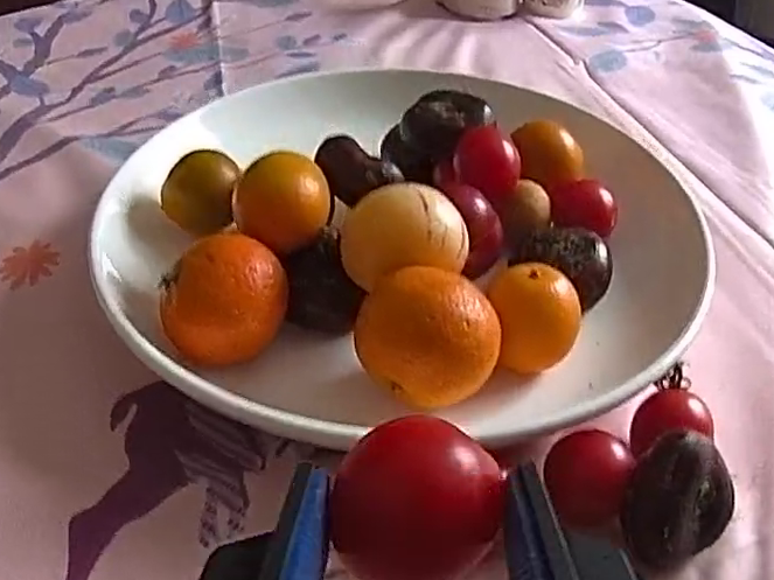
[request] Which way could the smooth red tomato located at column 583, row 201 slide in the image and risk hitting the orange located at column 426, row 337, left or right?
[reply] left
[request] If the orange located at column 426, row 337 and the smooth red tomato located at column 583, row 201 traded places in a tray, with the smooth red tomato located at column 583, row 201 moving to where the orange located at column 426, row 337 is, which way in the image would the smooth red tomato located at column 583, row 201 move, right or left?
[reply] left
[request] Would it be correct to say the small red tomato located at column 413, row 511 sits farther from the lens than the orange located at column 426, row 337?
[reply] no
